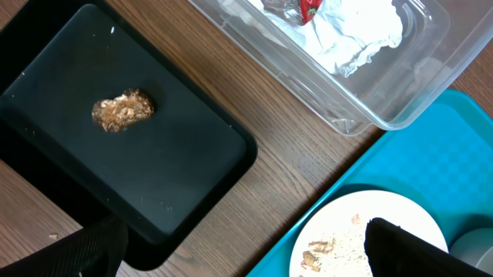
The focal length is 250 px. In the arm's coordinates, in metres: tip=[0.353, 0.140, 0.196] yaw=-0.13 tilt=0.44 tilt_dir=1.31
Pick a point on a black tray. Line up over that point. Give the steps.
Black tray: pixel (151, 173)
Where the gripper would land: (236, 164)
Gap right in the image ≈ -0.100 m
Gap up in the image ≈ -0.011 m
Image right, in the arm's axes = (cos(yaw), sin(yaw)) = (cos(-0.13), sin(-0.13)) = (0.992, -0.130)
Image up, in the arm's axes = (-sin(yaw), cos(yaw)) = (0.130, 0.992)
Move = gap right · image right + gap up · image up = -0.100 · (0.992, -0.130) + (-0.011) · (0.130, 0.992) = (-0.101, 0.002) m
Goal = tip + move = (0.353, 0.140) + (-0.101, 0.002) = (0.252, 0.142) m
Length of the move = √((-0.101)² + 0.002²) = 0.101 m
Lined up before moving (within 0.02 m)? 0.101 ≥ 0.02, so no
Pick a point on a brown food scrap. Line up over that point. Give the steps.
Brown food scrap: pixel (120, 111)
Where the gripper would land: (236, 164)
Gap right in the image ≈ -0.127 m
Gap up in the image ≈ 0.060 m
Image right, in the arm's axes = (cos(yaw), sin(yaw)) = (cos(-0.13), sin(-0.13)) = (0.992, -0.130)
Image up, in the arm's axes = (-sin(yaw), cos(yaw)) = (0.130, 0.992)
Move = gap right · image right + gap up · image up = -0.127 · (0.992, -0.130) + 0.060 · (0.130, 0.992) = (-0.118, 0.076) m
Goal = tip + move = (0.353, 0.140) + (-0.118, 0.076) = (0.235, 0.216) m
Length of the move = √((-0.118)² + 0.076²) = 0.140 m
Lined up before moving (within 0.02 m)? 0.140 ≥ 0.02, so no
